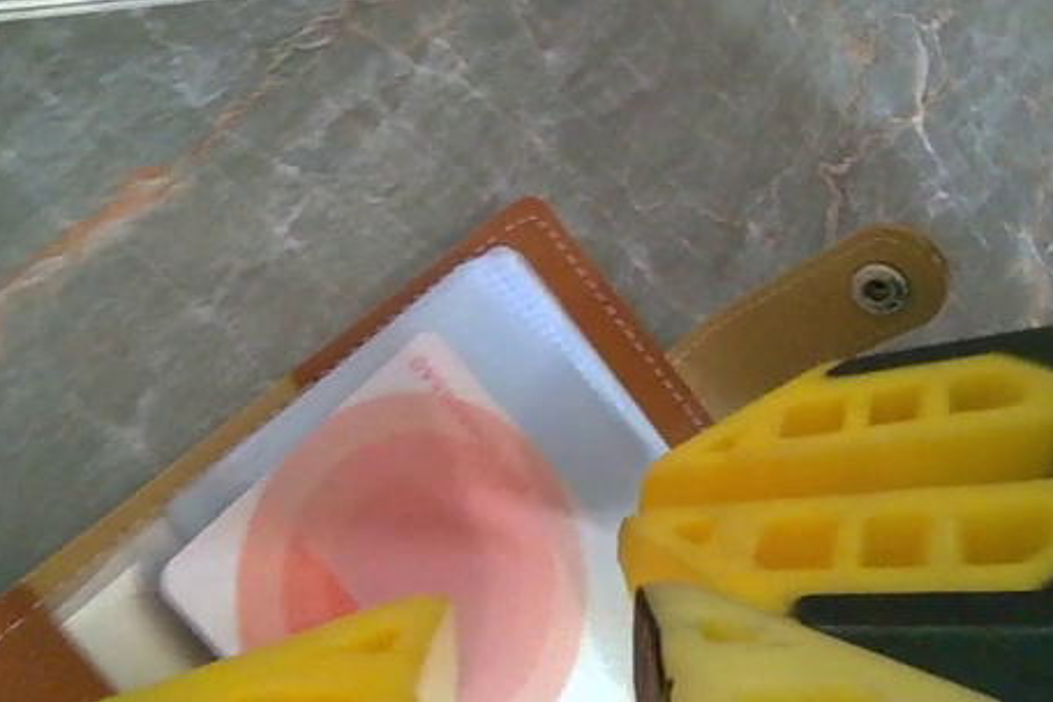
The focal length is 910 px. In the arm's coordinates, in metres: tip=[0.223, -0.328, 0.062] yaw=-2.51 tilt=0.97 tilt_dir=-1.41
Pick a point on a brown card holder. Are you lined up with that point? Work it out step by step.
Brown card holder: at (5, 675)
Going straight down, the gripper lands at: (360, 642)
Gap right in the image ≈ -0.047 m
Gap up in the image ≈ -0.004 m
Image right, in the arm's axes = (cos(yaw), sin(yaw)) = (cos(-2.51), sin(-2.51)) = (-0.807, -0.590)
Image up, in the arm's axes = (-sin(yaw), cos(yaw)) = (0.590, -0.807)
Move = gap right * image right + gap up * image up = -0.047 * (-0.807, -0.590) + (-0.004) * (0.590, -0.807) = (0.036, 0.031) m
Goal = tip + move = (0.223, -0.328) + (0.036, 0.031) = (0.259, -0.297) m
Length of the move = sqrt(0.036^2 + 0.031^2) = 0.048 m
Lined up (within 0.02 m)? 0.048 >= 0.02, so no
